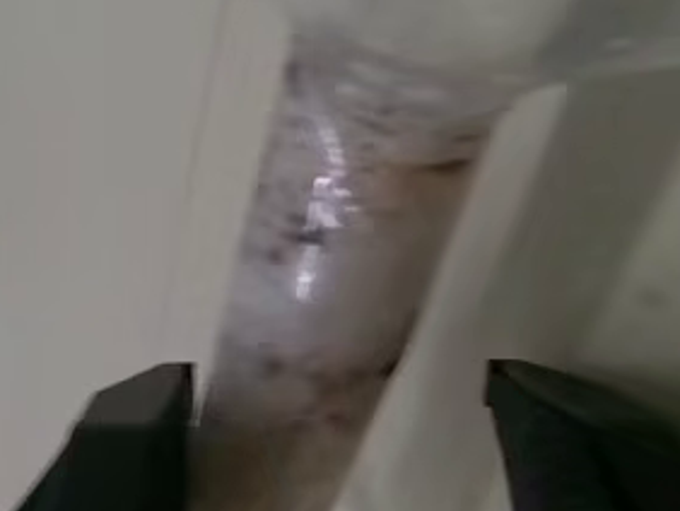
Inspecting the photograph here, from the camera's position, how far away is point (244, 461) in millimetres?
88

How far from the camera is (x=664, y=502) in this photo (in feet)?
0.231

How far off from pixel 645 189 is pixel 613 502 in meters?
0.038

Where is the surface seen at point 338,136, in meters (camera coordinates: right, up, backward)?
(0.000, 0.009, -0.073)

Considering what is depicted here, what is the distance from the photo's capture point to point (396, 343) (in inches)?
3.36

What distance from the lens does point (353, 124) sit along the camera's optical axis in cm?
7.2

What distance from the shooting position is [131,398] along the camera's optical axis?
0.086 m

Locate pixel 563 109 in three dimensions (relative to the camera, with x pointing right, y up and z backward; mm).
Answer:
(24, 16, -106)

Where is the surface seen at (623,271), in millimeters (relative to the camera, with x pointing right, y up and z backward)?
(29, -2, -100)

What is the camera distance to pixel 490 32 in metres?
0.068

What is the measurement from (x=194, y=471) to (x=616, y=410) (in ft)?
0.127

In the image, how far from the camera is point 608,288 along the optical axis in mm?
102

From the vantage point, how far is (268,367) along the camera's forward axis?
82 mm

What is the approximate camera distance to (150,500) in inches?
2.77
